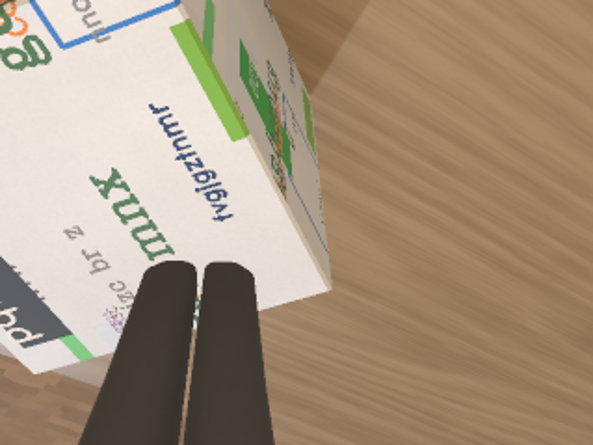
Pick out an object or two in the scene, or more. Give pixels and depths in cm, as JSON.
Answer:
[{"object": "box", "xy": [69, 99], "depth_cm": 13.2}]

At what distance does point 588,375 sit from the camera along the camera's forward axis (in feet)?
1.096

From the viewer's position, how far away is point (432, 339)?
311 millimetres

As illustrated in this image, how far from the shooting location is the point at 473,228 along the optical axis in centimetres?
26.8

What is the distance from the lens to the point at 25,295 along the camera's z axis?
0.166m

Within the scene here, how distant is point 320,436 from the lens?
1.174 ft
